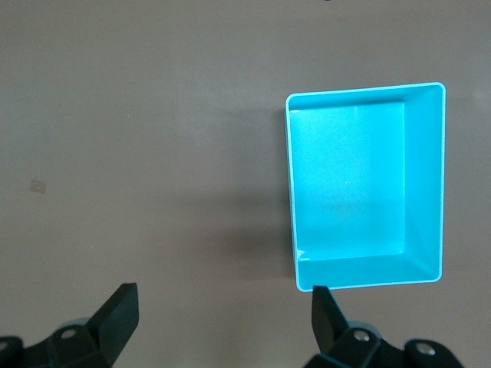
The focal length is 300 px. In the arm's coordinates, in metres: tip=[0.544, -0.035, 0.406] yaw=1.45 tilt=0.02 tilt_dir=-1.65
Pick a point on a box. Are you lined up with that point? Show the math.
Box: pixel (368, 271)
Spot straight below the gripper: (243, 191)
Gap right in the image ≈ 0.224 m
Gap up in the image ≈ -0.140 m
Image right, in the arm's axes = (cos(yaw), sin(yaw)) = (cos(1.45), sin(1.45)) = (0.121, 0.993)
Image up, in the arm's axes = (-sin(yaw), cos(yaw)) = (-0.993, 0.121)
Move = gap right × image right + gap up × image up = 0.224 × (0.121, 0.993) + (-0.140) × (-0.993, 0.121) = (0.166, 0.205) m
Goal = tip + move = (0.544, -0.035) + (0.166, 0.205) = (0.710, 0.170) m
Length of the move = √(0.166² + 0.205²) = 0.264 m
Lined up (within 0.02 m)? 0.264 ≥ 0.02, so no
